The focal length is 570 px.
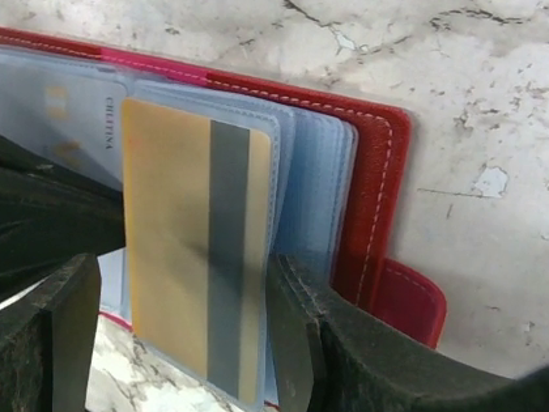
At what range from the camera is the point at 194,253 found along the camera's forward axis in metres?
0.166

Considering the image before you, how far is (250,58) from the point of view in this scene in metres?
0.157

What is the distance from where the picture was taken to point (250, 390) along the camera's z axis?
178 millimetres

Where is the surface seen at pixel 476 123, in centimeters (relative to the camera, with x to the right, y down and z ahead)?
(4.6, -1.9, 13.6)

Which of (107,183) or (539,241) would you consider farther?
(107,183)

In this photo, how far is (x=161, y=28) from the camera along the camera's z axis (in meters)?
0.167

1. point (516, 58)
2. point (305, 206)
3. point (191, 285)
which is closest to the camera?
point (516, 58)

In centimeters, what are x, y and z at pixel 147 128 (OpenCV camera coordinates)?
(-3.7, -2.2, 15.9)

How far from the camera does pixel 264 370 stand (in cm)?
17.2

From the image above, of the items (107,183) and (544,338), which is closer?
(544,338)

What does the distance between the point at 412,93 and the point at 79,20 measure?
112mm

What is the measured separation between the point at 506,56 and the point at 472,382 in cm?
8.2

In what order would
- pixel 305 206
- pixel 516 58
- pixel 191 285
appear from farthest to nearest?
pixel 191 285, pixel 305 206, pixel 516 58

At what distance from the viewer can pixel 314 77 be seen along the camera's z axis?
5.94 inches

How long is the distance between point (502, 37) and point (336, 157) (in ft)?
0.146

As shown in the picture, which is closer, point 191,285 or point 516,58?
point 516,58

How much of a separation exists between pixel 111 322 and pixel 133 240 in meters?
0.060

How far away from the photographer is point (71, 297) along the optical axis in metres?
0.111

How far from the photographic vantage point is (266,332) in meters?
0.164

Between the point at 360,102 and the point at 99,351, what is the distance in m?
0.154

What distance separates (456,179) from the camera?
142mm

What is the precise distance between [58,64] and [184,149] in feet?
0.201

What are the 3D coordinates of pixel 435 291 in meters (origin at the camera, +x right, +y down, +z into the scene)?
(0.041, 0.022, 0.152)
